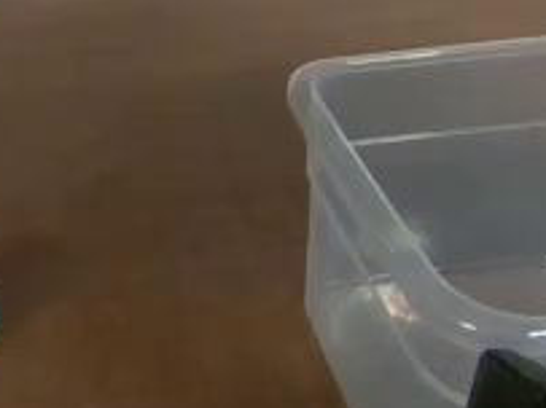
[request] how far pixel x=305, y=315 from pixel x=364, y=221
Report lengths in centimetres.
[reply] Around 11.5 centimetres
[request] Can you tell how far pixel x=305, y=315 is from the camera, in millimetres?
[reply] Around 352 millimetres
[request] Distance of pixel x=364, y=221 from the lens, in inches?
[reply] Around 9.6 inches
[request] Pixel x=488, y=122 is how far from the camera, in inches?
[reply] Around 13.0 inches
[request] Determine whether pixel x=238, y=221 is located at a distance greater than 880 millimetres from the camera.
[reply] No
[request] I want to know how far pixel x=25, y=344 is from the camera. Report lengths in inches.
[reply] Around 12.8 inches
